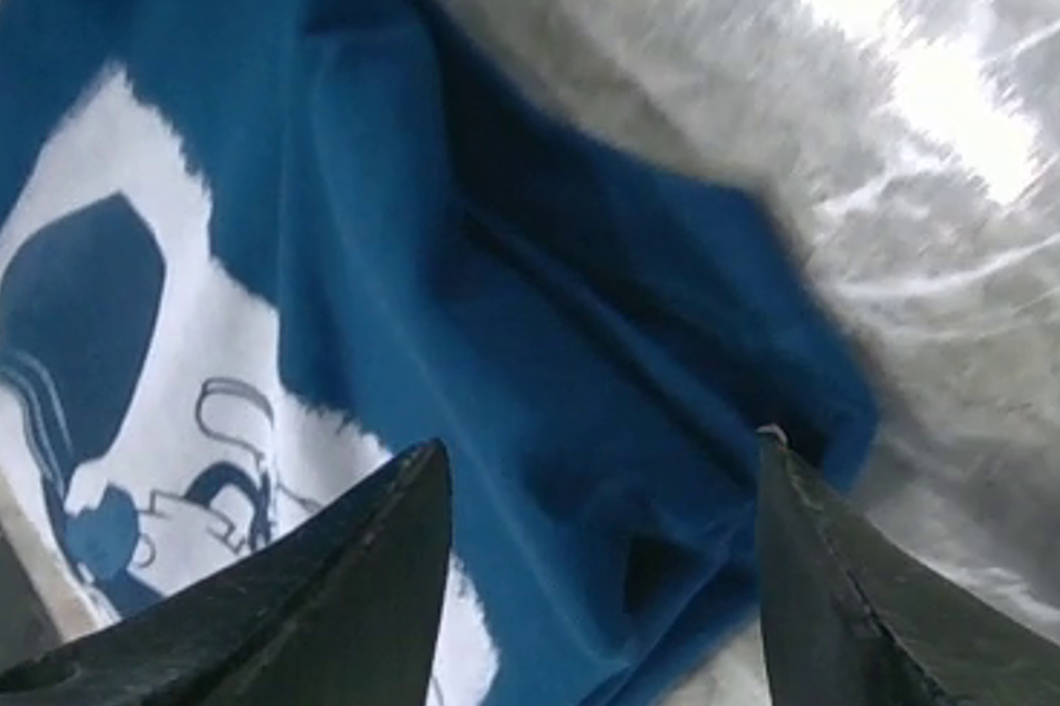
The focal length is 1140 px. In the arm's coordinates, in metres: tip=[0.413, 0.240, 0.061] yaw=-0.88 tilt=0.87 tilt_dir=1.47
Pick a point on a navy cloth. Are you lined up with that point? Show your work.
Navy cloth: pixel (254, 243)
Going straight down, the gripper lands at: (731, 409)
Error right in the picture: about -0.106 m
Error up in the picture: about 0.013 m
Picture right, in the arm's axes = (cos(yaw), sin(yaw)) = (cos(-0.88), sin(-0.88)) = (0.637, -0.771)
Picture up, in the arm's axes = (-sin(yaw), cos(yaw)) = (0.771, 0.637)
Move = error right * picture right + error up * picture up = -0.106 * (0.637, -0.771) + 0.013 * (0.771, 0.637) = (-0.057, 0.090) m
Goal = tip + move = (0.413, 0.240) + (-0.057, 0.090) = (0.356, 0.330) m
Length of the move = sqrt((-0.057)^2 + 0.090^2) = 0.107 m
Lined up (within 0.02 m)? 0.107 >= 0.02, so no
